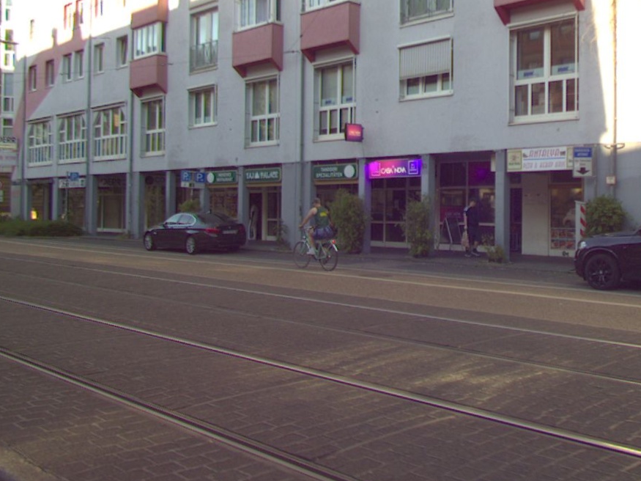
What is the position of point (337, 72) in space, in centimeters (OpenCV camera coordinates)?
(61, -548, 2460)

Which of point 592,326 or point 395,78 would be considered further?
point 395,78

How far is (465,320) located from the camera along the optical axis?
12.3 meters

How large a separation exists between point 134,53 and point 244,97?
8883mm

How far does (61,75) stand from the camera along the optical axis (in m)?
42.2

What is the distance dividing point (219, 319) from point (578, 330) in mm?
5564

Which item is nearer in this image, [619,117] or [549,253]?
[619,117]

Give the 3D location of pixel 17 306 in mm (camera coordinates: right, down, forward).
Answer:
(-5228, 1082, 14006)

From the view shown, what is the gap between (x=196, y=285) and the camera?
790 inches

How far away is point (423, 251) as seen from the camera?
21304mm

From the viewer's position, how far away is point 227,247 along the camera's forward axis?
87.0 ft

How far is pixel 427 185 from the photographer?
21516 millimetres

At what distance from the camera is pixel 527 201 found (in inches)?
874

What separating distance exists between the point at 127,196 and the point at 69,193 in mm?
2827

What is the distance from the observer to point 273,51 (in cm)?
2670

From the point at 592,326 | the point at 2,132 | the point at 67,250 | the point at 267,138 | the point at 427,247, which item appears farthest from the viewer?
the point at 2,132

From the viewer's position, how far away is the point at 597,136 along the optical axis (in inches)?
673

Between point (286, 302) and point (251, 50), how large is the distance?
580 inches

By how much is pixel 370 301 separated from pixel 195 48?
65.8 ft

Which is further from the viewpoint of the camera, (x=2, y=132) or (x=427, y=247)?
(x=2, y=132)

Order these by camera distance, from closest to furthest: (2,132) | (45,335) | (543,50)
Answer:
(45,335) < (543,50) < (2,132)

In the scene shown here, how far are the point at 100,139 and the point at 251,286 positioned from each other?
21.7m

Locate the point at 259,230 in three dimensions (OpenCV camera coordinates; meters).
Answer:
(-2.80, -0.51, 36.30)
